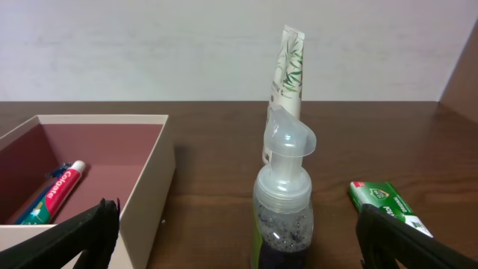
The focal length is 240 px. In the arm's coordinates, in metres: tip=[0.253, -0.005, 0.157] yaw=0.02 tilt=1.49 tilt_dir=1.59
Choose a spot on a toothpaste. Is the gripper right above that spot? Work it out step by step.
Toothpaste: at (55, 190)
Spot straight below the gripper: below the picture
Error right in the picture ≈ -0.242 m
Error up in the picture ≈ 0.170 m
Picture right, in the arm's axes = (cos(yaw), sin(yaw)) = (cos(0.02), sin(0.02)) = (1.000, 0.020)
Picture up, in the arm's axes = (-sin(yaw), cos(yaw)) = (-0.020, 1.000)
Move = error right * picture right + error up * picture up = -0.242 * (1.000, 0.020) + 0.170 * (-0.020, 1.000) = (-0.245, 0.165) m
Goal = tip + move = (0.253, -0.005) + (-0.245, 0.165) = (0.008, 0.160) m
Distance to move = sqrt((-0.245)^2 + 0.165^2) = 0.295 m
Lined up (within 0.02 m)? 0.295 >= 0.02, so no
